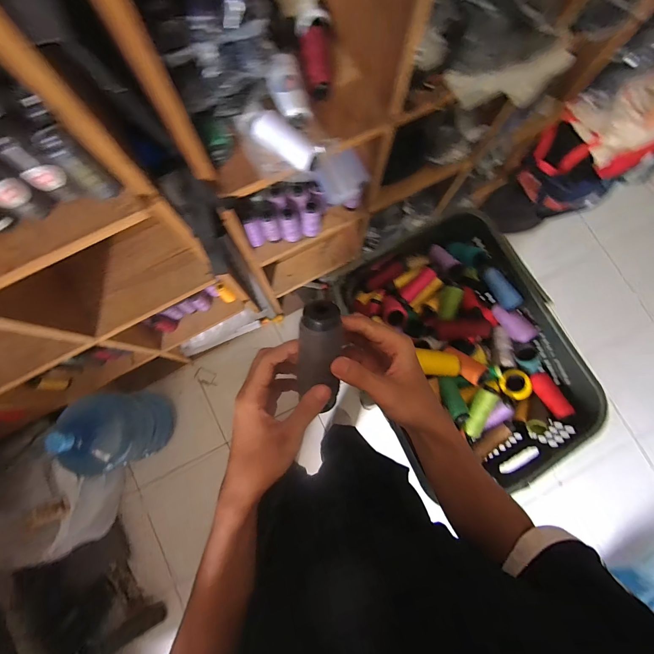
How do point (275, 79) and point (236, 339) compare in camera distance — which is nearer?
point (275, 79)

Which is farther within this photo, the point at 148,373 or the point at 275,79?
the point at 148,373

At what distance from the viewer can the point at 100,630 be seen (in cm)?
114.7

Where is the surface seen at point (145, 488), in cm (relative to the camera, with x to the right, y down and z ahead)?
(-75.4, 67.2, 130.7)

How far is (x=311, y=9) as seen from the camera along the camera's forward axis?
0.532m

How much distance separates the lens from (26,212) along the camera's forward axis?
451mm

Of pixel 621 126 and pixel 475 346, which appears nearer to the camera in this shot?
pixel 475 346

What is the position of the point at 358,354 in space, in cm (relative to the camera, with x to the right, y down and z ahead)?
(3.4, 2.9, 33.6)

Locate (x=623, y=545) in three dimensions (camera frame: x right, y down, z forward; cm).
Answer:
(117.0, 86.2, 123.9)

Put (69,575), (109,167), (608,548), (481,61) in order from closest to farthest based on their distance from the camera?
1. (109,167)
2. (481,61)
3. (69,575)
4. (608,548)

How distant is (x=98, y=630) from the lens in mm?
1143

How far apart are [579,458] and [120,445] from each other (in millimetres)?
1770

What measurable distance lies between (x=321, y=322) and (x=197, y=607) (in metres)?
0.275

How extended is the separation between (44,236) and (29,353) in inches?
17.66

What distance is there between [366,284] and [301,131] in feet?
1.136

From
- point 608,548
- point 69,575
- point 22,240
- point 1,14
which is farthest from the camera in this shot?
point 608,548

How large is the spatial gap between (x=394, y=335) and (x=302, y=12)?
1.993 feet

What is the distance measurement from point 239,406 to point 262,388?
0.078ft

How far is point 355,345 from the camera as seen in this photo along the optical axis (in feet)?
1.101

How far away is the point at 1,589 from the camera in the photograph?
1.018 metres

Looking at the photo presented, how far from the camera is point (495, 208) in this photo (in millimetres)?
1615

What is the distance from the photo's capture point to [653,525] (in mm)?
1215

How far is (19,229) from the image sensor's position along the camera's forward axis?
0.464 meters
